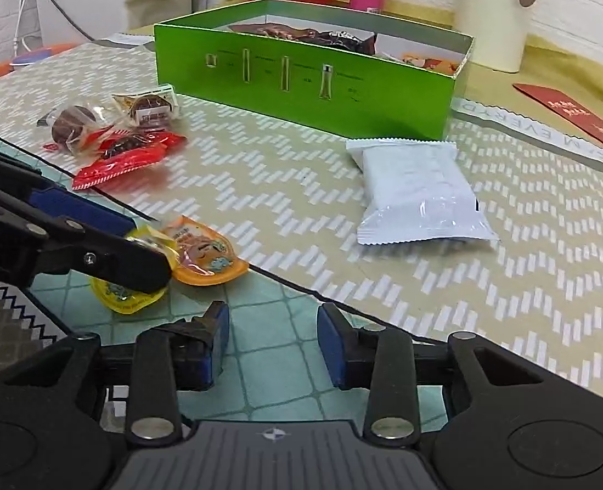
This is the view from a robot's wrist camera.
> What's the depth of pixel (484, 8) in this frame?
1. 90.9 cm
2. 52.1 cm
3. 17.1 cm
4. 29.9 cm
2
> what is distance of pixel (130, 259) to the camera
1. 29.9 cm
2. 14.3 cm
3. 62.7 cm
2
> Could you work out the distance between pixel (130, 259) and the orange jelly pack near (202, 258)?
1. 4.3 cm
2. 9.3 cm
1
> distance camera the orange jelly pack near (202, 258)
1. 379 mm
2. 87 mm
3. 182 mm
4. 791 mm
3
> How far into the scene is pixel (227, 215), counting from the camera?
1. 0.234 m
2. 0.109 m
1
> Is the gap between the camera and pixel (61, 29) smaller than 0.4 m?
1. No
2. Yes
1
